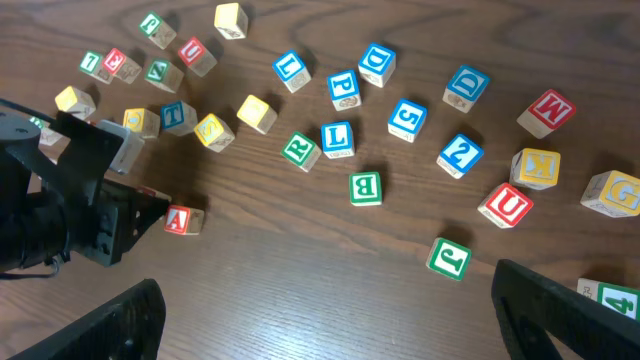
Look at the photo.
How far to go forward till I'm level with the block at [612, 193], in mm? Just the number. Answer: 173
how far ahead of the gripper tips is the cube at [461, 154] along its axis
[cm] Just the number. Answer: 21.8
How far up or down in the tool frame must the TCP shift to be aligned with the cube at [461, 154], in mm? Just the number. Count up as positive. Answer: -36
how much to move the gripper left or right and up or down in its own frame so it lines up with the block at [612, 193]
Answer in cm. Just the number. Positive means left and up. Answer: [-25.0, -5.4]
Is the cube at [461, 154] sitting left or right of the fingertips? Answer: right
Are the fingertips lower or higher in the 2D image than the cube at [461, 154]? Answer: lower
